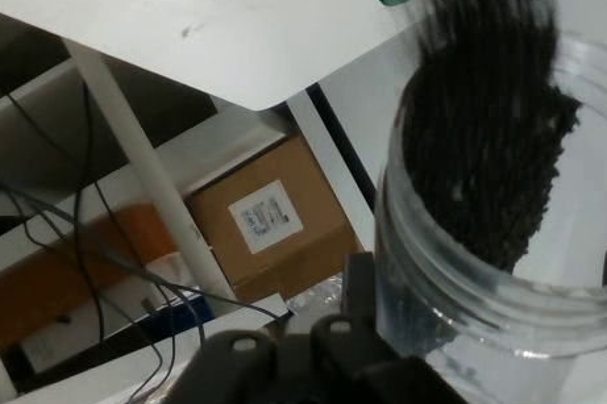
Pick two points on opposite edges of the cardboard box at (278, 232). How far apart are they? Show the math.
Physical size ≈ 22.7 cm
Opposite edges: (242, 167), (308, 285)
Size in pixels = √((308 - 242)² + (285 - 167)²) = 135 px
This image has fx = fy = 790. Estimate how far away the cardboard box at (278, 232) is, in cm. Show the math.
Distance = focal length · physical size / size in pixels = 790 · 22.7 / 135 = 132.8 cm
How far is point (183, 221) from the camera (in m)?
1.128
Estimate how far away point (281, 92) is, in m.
0.790
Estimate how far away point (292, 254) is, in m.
1.314
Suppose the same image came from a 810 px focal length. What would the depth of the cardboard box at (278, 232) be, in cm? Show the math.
Distance = focal length · physical size / size in pixels = 810 · 22.7 / 135 = 136.2 cm
